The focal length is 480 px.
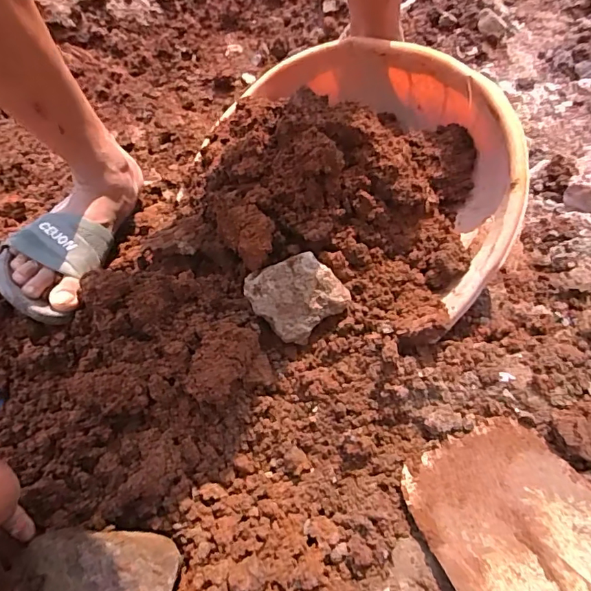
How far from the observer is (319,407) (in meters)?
0.50

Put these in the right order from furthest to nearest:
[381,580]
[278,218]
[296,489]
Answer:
[278,218]
[296,489]
[381,580]

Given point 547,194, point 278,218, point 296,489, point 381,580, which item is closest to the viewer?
point 381,580

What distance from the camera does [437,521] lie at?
0.41m

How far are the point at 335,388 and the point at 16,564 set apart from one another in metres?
0.32

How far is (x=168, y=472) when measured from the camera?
0.43 meters

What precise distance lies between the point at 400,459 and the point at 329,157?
31.2cm

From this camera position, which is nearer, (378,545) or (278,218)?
(378,545)

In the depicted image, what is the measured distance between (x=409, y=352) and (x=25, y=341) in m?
0.40

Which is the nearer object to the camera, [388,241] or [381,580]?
[381,580]

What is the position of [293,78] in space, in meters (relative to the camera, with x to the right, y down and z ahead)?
(-0.003, -0.323, 0.711)

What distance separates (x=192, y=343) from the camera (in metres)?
0.49

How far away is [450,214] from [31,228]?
0.51 m

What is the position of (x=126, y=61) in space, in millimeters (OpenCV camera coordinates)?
(-312, -431, 878)

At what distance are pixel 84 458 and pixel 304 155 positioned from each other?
371 millimetres

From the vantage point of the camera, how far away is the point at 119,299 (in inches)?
19.73

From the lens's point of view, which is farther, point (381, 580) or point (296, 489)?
point (296, 489)

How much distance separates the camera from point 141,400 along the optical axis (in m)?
0.47

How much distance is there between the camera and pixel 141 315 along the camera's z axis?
0.49 metres

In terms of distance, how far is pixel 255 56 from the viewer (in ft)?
3.05

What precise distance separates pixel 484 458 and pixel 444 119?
0.44 meters

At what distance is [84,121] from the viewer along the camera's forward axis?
52.2cm

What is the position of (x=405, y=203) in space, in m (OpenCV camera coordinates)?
(0.123, -0.103, 0.529)
